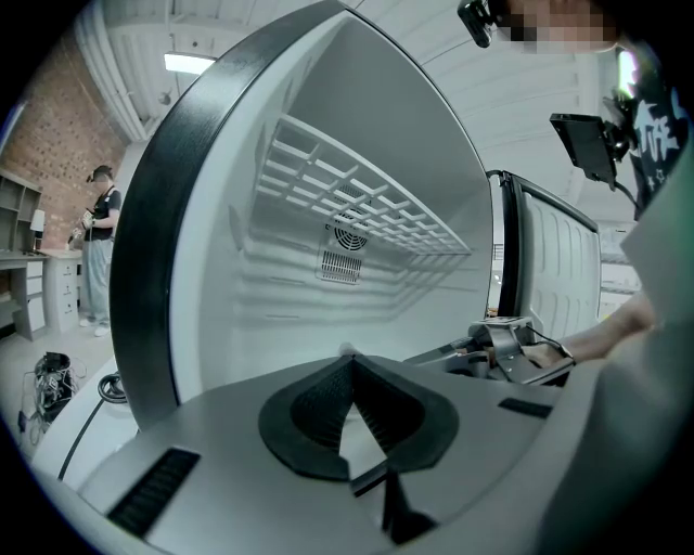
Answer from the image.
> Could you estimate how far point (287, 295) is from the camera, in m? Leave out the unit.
0.25
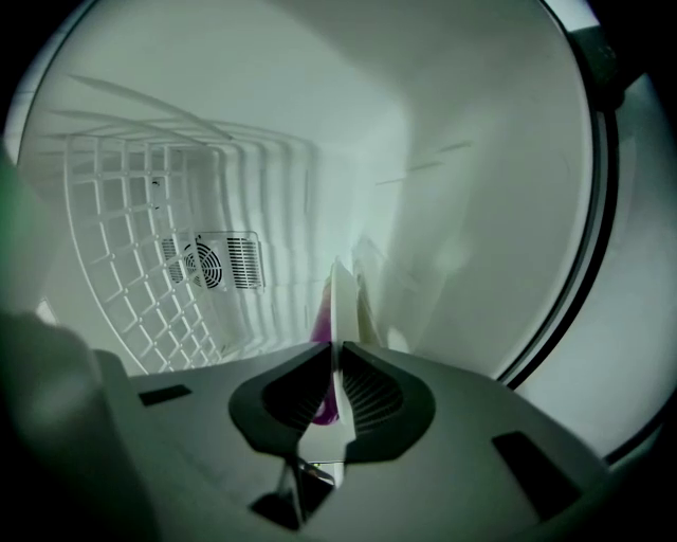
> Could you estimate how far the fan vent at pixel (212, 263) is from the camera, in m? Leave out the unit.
0.21
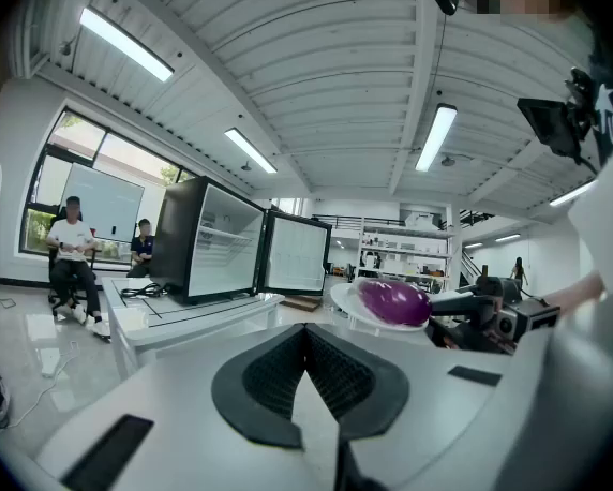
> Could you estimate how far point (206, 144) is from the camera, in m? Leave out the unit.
2.53
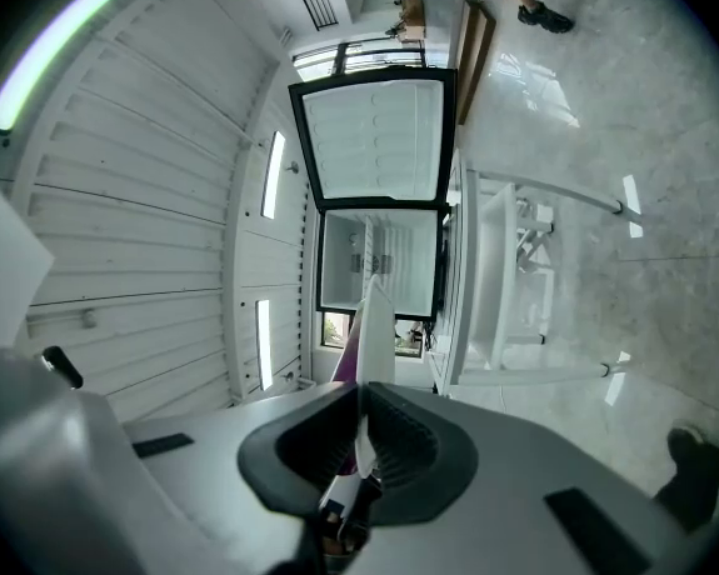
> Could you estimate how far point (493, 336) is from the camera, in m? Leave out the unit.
0.60
